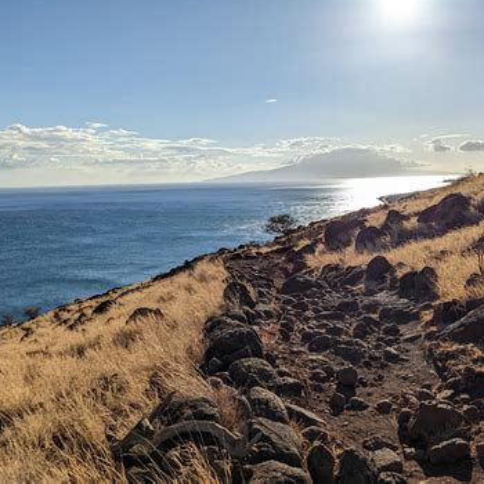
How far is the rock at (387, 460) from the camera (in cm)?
461.3
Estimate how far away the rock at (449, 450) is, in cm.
468.8
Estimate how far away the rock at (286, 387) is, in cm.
619.5
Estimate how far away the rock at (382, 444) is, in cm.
504.7
